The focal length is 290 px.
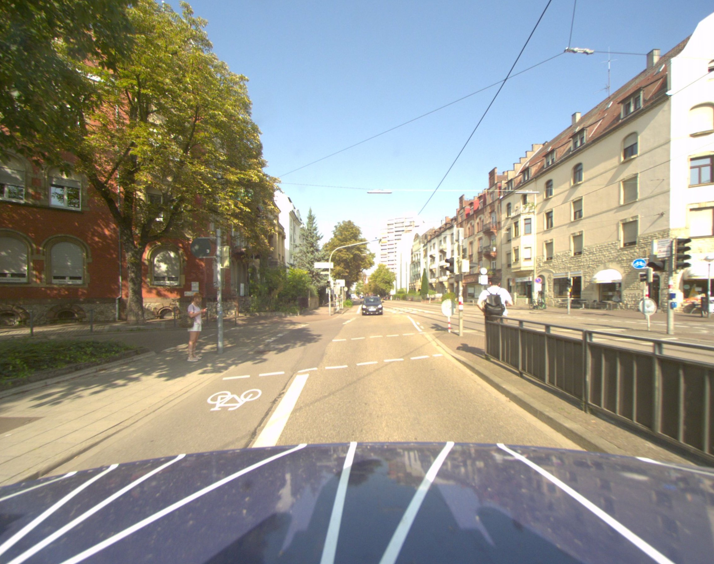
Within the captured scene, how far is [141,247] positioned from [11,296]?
6.64 m

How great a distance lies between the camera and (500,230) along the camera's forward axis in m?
42.3

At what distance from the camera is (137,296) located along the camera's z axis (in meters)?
14.3

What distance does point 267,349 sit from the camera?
30.6ft

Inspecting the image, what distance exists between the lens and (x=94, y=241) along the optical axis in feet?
52.4

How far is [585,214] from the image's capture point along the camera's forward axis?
27535 millimetres

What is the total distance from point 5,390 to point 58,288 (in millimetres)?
14670

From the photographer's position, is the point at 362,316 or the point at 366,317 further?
the point at 362,316

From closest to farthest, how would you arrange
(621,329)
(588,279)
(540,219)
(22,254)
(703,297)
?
(621,329) < (22,254) < (703,297) < (588,279) < (540,219)

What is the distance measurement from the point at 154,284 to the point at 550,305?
120ft

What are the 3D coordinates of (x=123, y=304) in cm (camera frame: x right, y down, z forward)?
(-1353, 134, 1636)

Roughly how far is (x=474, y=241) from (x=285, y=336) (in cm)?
4636

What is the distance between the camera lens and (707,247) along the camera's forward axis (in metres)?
19.4

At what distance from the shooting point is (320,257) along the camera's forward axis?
36.5m

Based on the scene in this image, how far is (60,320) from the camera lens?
15.0m

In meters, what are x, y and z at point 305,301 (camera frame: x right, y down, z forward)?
(-4.67, 1.80, 25.47)

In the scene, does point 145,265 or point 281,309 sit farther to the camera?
point 281,309

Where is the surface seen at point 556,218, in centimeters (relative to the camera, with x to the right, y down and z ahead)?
(2121, -667, 3117)

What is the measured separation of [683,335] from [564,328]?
3588 mm

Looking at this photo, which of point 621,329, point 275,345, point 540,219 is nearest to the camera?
point 275,345

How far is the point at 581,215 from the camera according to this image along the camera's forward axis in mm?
28372

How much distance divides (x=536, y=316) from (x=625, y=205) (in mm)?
11842

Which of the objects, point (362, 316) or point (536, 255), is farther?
point (536, 255)
